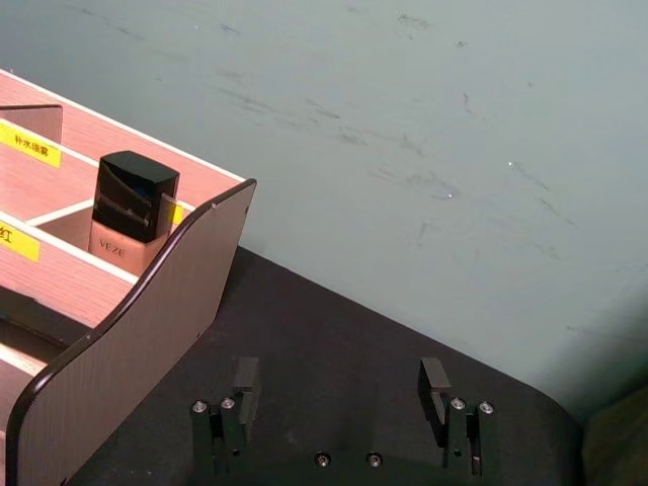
Prompt: is the camera less than 490mm away from the wooden box at (153, 335)
Yes or no?
Response: yes

Prompt: Between the wooden box at (153, 335) and pixel (309, 181), how far is it?
Response: roughly 260mm

Prompt: whats closer to the camera pixel (232, 21) or pixel (117, 253)
Response: pixel (117, 253)

